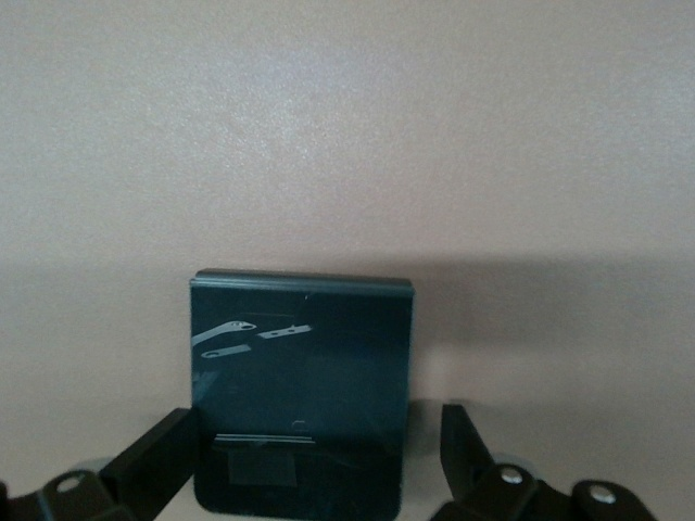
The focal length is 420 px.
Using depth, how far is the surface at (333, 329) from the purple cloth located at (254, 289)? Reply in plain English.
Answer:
I can't tell, because I don't see any purple cloth.
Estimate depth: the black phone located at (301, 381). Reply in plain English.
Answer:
0.134 m or so.
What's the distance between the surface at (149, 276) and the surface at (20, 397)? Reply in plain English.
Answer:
Approximately 0.072 m.
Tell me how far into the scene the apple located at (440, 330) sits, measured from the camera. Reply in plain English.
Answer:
I'd need a view that shows the apple, and this one doesn't.
